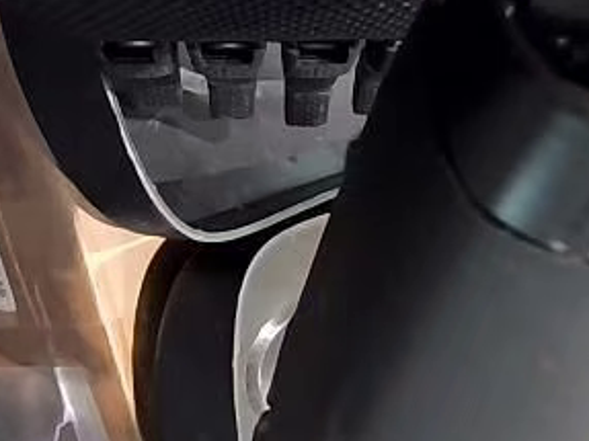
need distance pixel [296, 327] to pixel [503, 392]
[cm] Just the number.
3.0

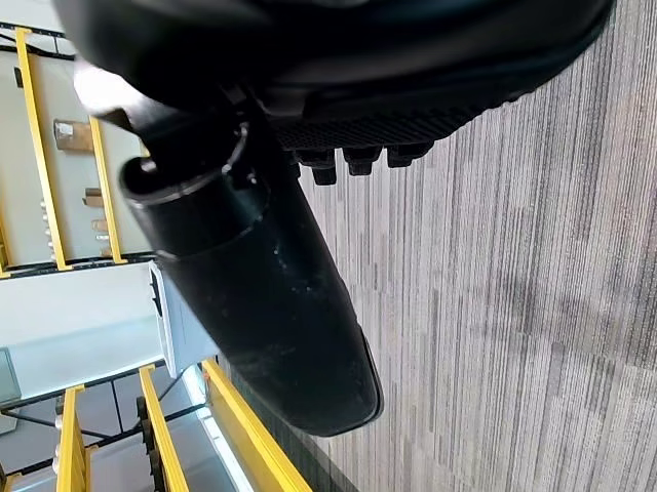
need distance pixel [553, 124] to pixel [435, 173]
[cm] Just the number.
23.7

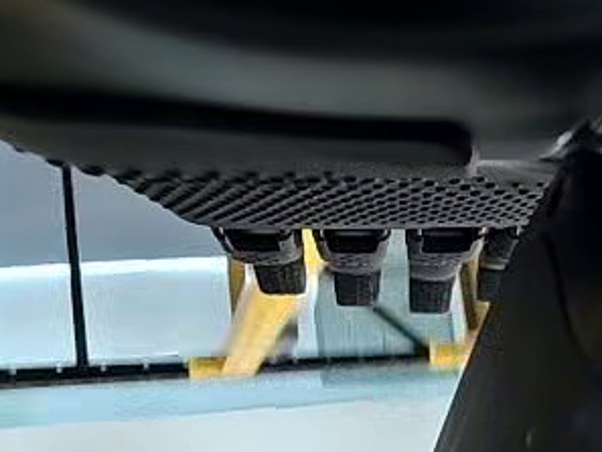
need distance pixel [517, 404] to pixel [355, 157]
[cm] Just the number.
3.5

